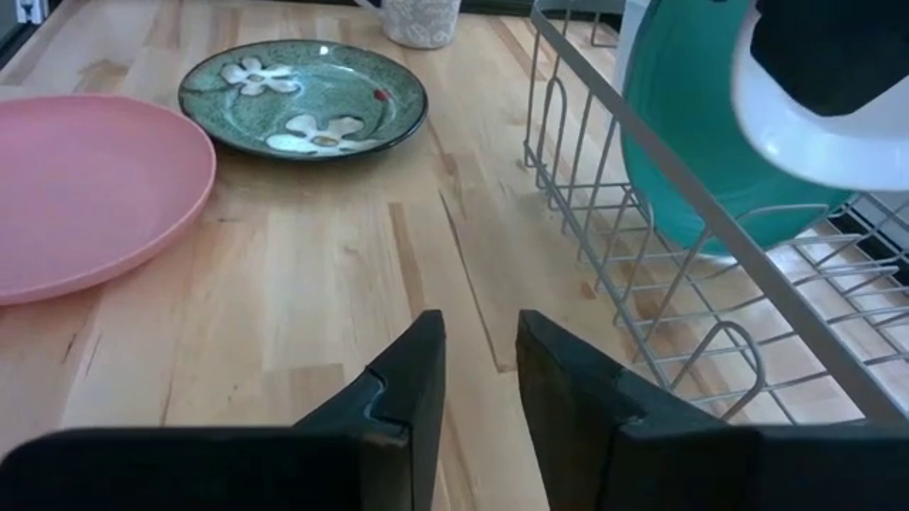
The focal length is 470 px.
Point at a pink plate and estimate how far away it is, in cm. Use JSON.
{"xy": [108, 161], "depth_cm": 33.9}
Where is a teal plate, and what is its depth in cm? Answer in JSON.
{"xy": [679, 80], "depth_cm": 27.4}
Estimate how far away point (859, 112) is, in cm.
21.1
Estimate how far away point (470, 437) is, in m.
0.24
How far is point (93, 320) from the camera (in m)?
0.26
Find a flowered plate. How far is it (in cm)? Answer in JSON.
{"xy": [298, 100], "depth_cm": 42.8}
